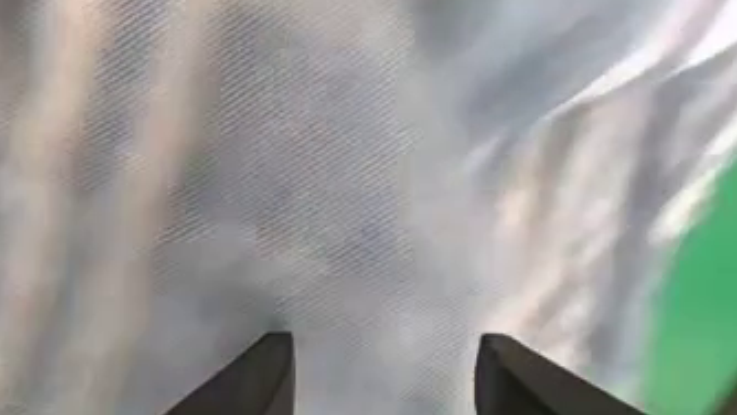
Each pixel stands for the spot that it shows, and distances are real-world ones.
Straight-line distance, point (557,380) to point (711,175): 23.6cm.
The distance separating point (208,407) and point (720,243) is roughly 30.0cm.
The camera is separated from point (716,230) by 32.0cm.
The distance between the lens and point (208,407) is 7.5cm.
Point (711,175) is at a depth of 29.2cm.
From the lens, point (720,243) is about 32.4cm away.
